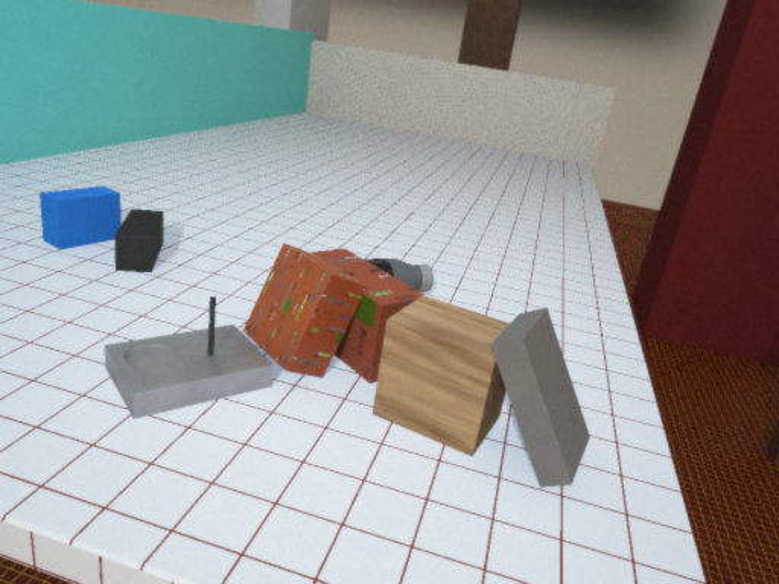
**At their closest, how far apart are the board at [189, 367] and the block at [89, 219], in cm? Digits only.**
25.6

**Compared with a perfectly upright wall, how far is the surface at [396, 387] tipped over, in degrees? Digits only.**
0

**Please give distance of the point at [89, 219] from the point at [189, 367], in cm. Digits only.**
32.0

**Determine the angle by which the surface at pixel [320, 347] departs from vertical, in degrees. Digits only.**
0

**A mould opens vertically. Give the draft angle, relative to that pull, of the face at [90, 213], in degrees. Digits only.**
0

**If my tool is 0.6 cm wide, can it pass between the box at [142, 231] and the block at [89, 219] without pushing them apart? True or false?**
true

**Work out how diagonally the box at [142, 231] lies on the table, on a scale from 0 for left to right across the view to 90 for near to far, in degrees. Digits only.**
78

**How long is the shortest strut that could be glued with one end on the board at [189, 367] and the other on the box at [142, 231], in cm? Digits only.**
17.0

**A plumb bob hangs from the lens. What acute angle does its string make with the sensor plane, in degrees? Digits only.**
22

